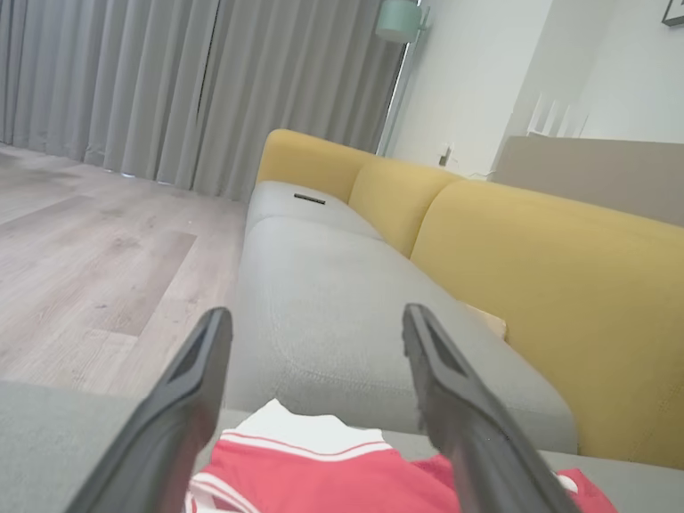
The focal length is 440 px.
(1) How far away does point (205, 22) sit from the point where this was shot?
A. 118 centimeters B. 234 centimeters C. 329 centimeters D. 166 centimeters
Solution: C
(2) How far away from the viewer does point (337, 174) sit?
A. 159 centimeters B. 520 centimeters C. 287 centimeters
Solution: C
(3) Q: distance between point (560, 349) and point (23, 158)?
A. 157 centimeters B. 1644 centimeters C. 343 centimeters D. 751 centimeters
Solution: C
(4) Point (371, 216) closer than 100 centimeters to the lens?
A. Yes B. No
Solution: B
